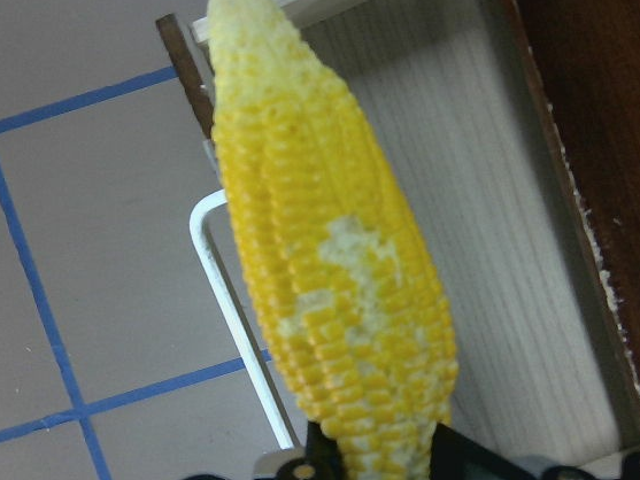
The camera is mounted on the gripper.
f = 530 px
* **range to the drawer tray at pixel [510, 257]:** 12.2 in
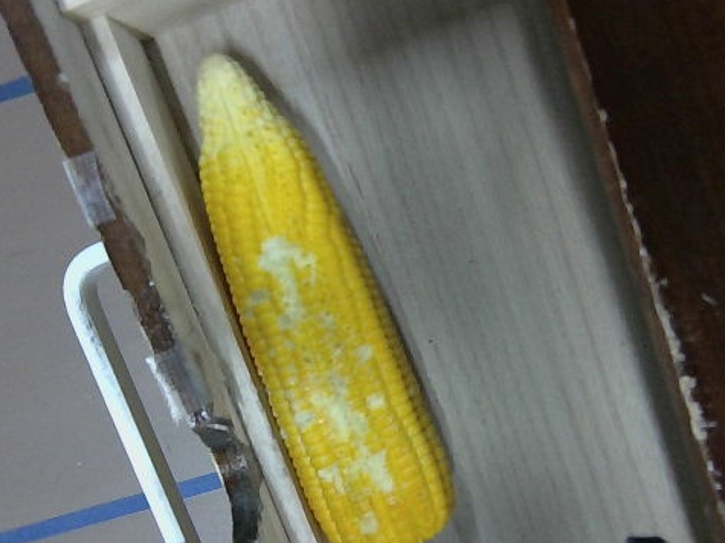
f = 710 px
* **range to the point at [223, 391]:** 9.0 in
